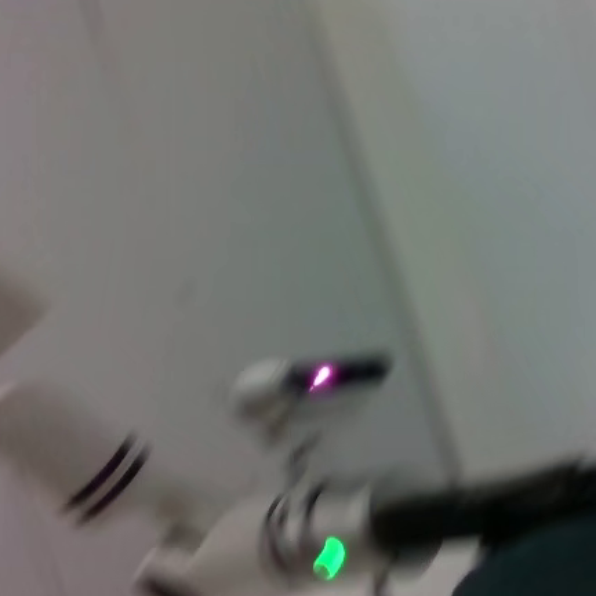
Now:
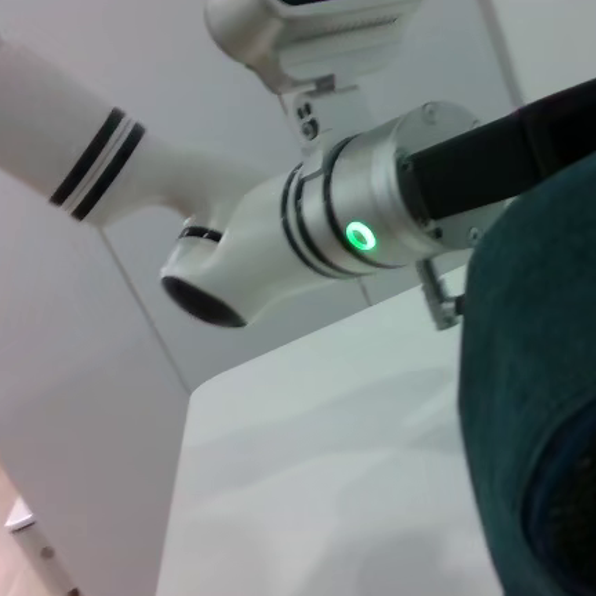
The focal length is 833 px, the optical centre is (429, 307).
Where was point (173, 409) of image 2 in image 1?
out of view
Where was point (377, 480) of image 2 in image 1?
out of view
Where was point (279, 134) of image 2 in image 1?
[212, 433]
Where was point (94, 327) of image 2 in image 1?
out of view
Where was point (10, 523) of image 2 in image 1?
out of view
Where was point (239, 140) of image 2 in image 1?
[174, 435]
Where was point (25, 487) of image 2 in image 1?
out of view
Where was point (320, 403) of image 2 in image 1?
out of view
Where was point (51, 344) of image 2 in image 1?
out of view
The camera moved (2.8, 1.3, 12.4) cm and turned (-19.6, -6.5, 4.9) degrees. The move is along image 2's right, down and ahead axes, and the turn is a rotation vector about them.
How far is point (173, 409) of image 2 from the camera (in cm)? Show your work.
Same point in image 1: out of view, so can't triangulate
Depth ≈ 140.2 cm
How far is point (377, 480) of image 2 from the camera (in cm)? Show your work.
Same point in image 1: out of view, so can't triangulate
Depth ≈ 46.5 cm
